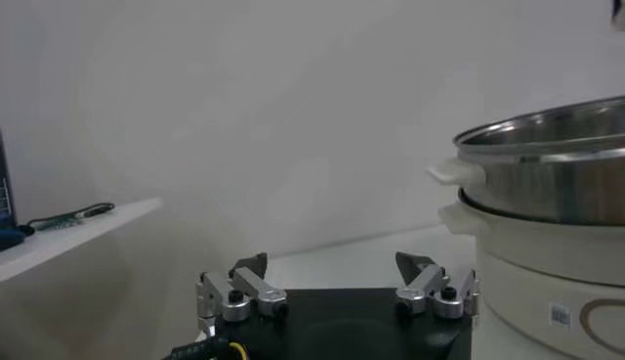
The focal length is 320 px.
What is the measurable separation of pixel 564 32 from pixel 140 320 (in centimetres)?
115.1

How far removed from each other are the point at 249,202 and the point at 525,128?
53.9 cm

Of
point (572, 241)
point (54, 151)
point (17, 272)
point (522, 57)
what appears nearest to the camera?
point (572, 241)

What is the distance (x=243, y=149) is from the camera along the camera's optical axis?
0.700 metres

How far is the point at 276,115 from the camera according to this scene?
2.245 ft

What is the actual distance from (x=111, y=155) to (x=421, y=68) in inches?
27.48

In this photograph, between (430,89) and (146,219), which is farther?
(146,219)

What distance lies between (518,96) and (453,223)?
1.435ft

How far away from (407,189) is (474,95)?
236 millimetres

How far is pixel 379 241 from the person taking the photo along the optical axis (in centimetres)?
69.7

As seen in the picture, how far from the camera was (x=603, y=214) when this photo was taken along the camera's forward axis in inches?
10.11

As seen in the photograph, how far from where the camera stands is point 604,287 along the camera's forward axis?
10.76 inches

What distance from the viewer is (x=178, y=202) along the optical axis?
2.399 ft

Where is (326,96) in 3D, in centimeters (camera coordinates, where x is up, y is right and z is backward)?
(18.1, 2.3, -67.3)

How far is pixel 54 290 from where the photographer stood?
0.805 meters

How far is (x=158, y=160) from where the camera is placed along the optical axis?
71.2cm

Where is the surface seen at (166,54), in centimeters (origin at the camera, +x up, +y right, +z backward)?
(26.8, -31.2, -66.6)

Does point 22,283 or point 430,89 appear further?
point 22,283

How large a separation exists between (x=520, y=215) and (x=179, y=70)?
2.174 ft

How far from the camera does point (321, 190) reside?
28.06 inches

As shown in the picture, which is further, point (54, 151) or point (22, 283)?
point (22, 283)

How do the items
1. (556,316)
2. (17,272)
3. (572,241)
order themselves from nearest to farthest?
(572,241), (556,316), (17,272)

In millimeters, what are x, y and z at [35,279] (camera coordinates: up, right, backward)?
(-242, -707, -802)
